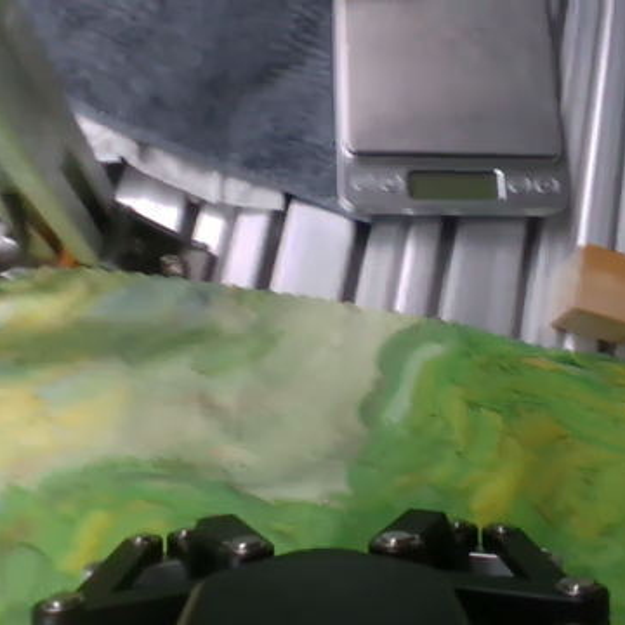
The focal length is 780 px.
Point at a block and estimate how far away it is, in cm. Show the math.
Pixel: (605, 278)
Endpoints: (593, 337), (612, 250)
Size in pixels = sqrt((612 - 593)^2 + (337 - 250)^2) = 89 px
Actual size ≈ 3.9 cm
Depth = focal length * actual size / size in pixels = 780 * 3.9 / 89 = 34.2 cm
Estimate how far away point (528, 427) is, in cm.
34.7
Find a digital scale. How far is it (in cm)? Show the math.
Pixel: (452, 146)
Endpoints: (335, 107), (558, 107)
Size in pixels = 558 - 335 = 223 px
Actual size ≈ 10.5 cm
Depth = focal length * actual size / size in pixels = 780 * 10.5 / 223 = 36.7 cm
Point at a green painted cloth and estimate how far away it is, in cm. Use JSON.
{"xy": [23, 419], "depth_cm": 33.0}
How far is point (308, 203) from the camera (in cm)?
37.3
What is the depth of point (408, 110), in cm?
36.4
